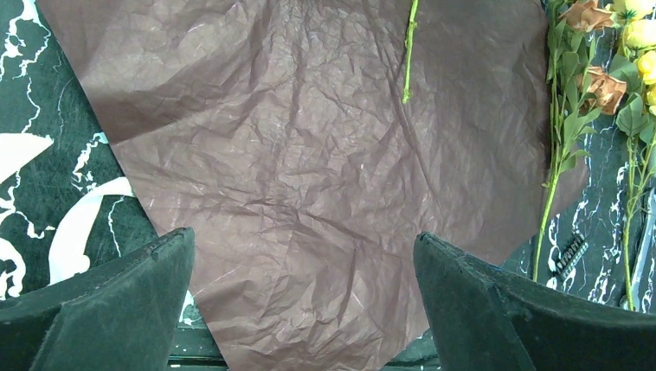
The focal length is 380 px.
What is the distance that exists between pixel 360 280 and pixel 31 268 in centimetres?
27.7

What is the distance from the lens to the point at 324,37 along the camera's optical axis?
0.36 metres

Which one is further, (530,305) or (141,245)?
(141,245)

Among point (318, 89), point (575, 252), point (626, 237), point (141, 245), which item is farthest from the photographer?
point (626, 237)

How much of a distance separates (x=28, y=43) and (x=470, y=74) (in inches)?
16.76

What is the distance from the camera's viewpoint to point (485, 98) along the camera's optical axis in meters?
0.46

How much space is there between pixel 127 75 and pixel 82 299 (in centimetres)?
25.6

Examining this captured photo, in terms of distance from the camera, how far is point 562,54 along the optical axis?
1.636ft

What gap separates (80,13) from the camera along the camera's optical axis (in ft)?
0.88

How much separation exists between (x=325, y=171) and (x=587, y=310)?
0.29 metres

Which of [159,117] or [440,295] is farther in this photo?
[159,117]

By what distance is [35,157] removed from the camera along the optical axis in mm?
254

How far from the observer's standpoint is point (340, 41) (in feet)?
1.20

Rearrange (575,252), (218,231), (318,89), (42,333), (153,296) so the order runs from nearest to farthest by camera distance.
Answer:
(42,333)
(153,296)
(218,231)
(318,89)
(575,252)

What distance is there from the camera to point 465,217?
44.6cm

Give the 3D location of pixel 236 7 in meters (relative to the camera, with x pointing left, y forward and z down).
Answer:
(0.079, 0.320, -0.154)

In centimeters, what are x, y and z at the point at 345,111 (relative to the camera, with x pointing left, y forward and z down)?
(-1.7, 37.1, -7.2)

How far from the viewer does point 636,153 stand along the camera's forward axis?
2.015 ft

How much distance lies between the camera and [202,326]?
1.022ft

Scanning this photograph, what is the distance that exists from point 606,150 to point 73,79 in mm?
681

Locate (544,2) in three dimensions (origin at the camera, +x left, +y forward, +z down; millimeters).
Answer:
(-285, 508, -242)

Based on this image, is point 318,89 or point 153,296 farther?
point 318,89

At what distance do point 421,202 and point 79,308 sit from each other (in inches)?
14.78
